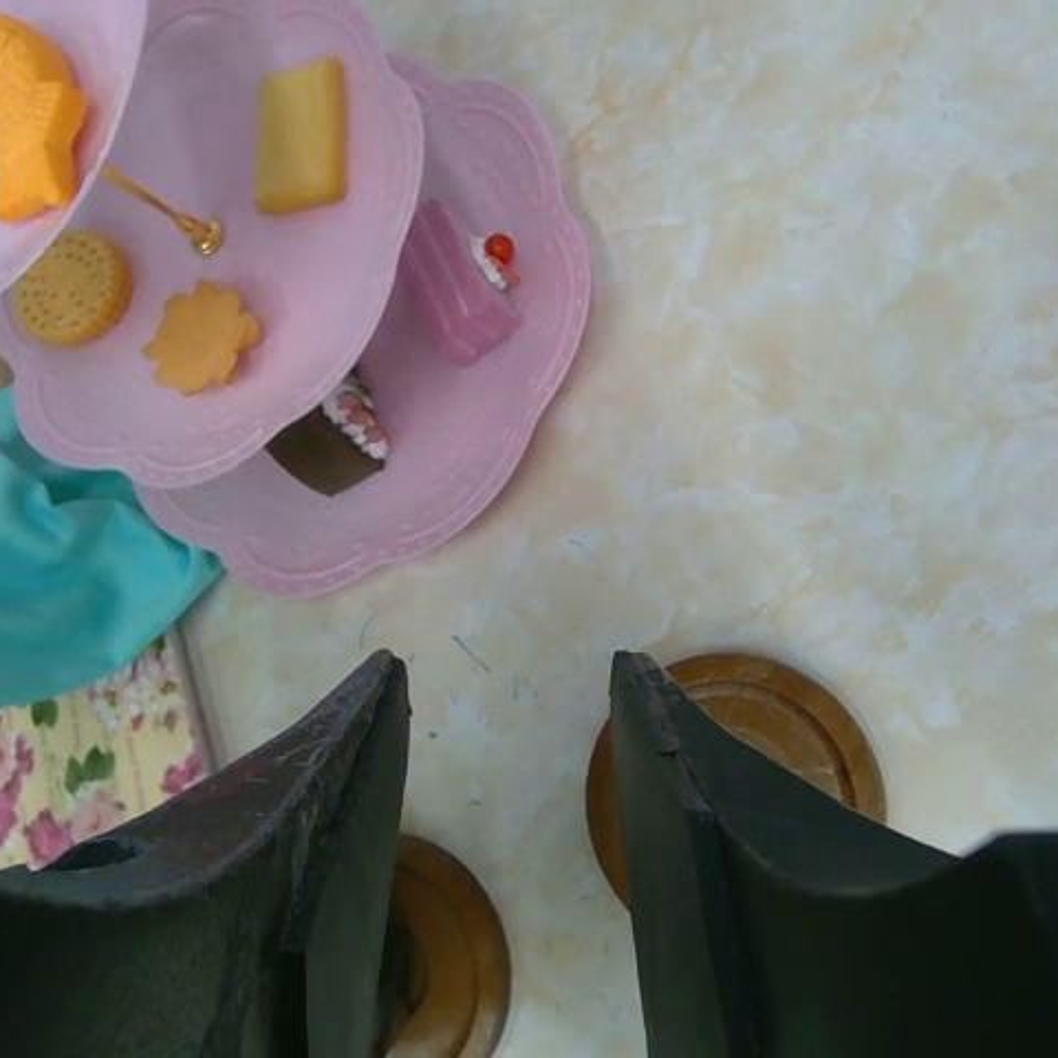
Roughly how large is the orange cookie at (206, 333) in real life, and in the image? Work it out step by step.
Real size ≈ 4.2 cm
Edges: (180, 390), (229, 287)
Apparent size = √((229 - 180)² + (390 - 287)²) = 114 px
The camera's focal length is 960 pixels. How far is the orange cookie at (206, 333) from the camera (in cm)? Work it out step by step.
Distance from the camera = focal length × real size / apparent size = 960 × 4.2 / 114 = 35.4 cm
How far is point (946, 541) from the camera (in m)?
0.34
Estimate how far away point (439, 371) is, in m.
0.44
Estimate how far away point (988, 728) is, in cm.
32.4
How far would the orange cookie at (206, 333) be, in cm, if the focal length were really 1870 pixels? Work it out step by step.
Distance from the camera = focal length × real size / apparent size = 1870 × 4.2 / 114 = 68.9 cm
